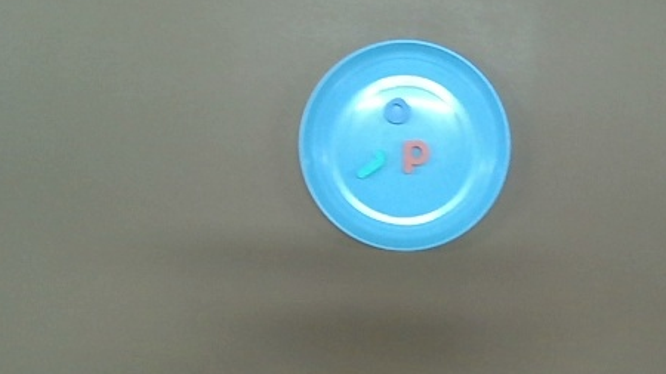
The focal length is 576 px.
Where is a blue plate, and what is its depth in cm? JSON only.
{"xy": [446, 200], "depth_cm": 56.1}
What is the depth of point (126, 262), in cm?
56.7
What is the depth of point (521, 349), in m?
0.592
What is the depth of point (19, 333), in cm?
57.4
